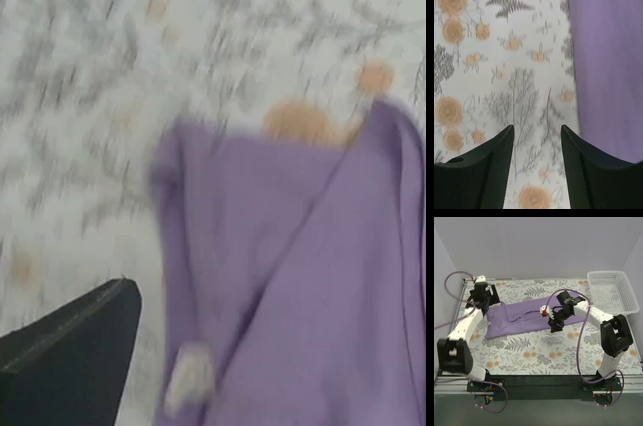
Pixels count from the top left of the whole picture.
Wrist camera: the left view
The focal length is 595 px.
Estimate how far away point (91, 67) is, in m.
0.326
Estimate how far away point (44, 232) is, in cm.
31.5
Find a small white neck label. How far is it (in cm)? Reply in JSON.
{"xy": [188, 379], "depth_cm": 30.5}
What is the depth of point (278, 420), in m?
0.306
